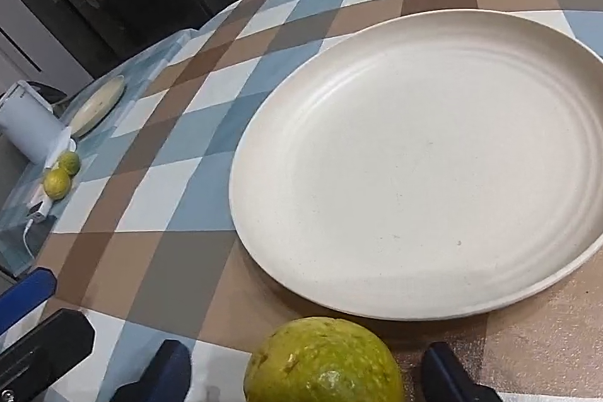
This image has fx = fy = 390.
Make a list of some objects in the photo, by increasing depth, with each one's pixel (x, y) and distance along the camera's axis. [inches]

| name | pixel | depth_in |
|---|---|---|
| yellow-green round fruit | [57, 182] | 23.7 |
| yellow-green round fruit | [69, 161] | 25.1 |

